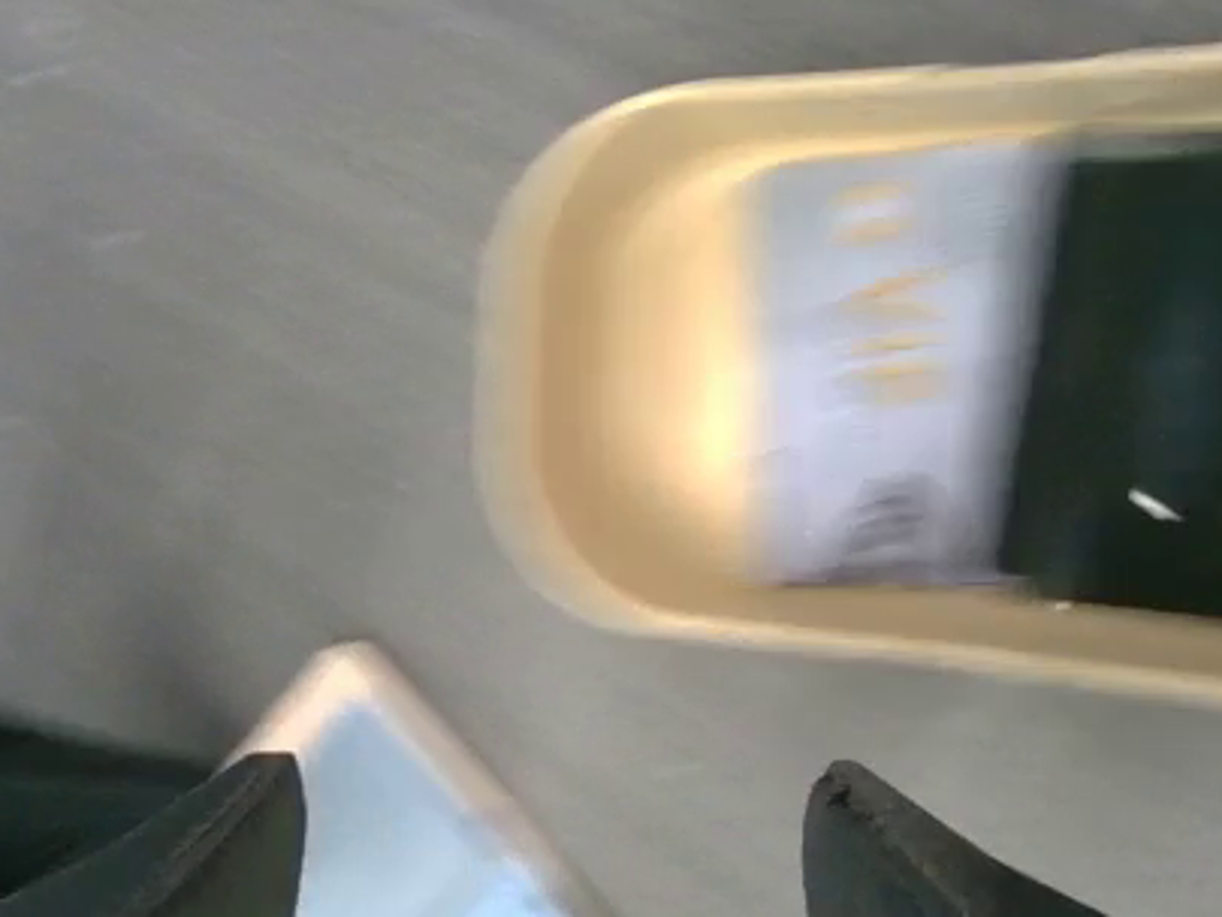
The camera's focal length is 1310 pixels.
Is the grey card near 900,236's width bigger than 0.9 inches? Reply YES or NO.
YES

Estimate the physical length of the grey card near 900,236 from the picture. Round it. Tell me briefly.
3 inches.

